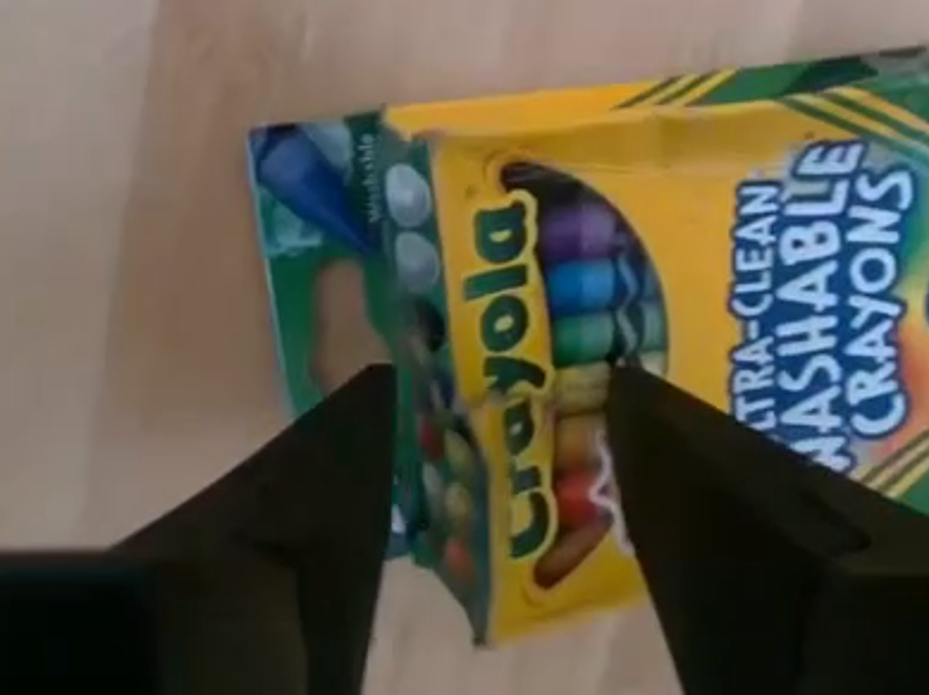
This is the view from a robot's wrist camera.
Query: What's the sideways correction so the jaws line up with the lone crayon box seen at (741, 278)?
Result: 1in to the right.
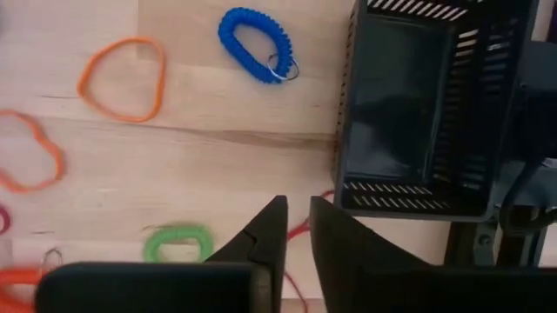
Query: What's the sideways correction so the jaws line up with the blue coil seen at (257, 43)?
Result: 1in to the left.
